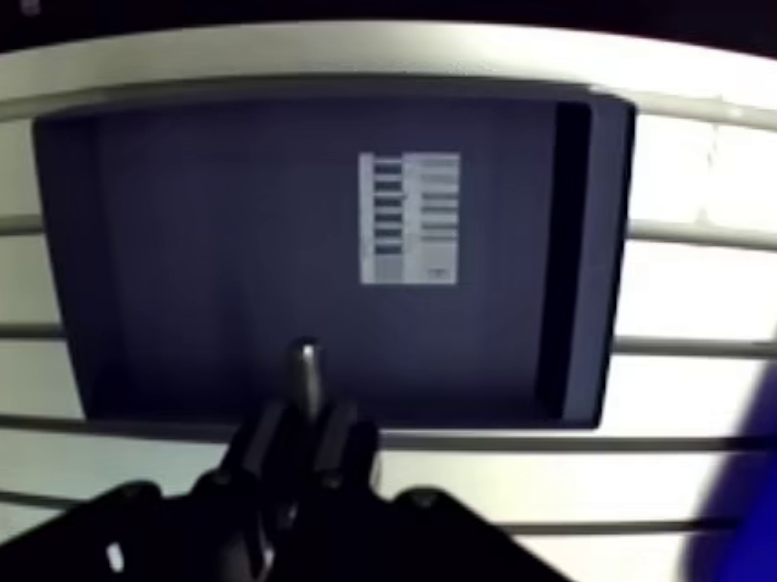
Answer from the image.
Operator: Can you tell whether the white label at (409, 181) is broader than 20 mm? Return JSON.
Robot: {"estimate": true}
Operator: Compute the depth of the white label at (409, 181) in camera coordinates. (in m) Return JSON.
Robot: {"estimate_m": 0.245}
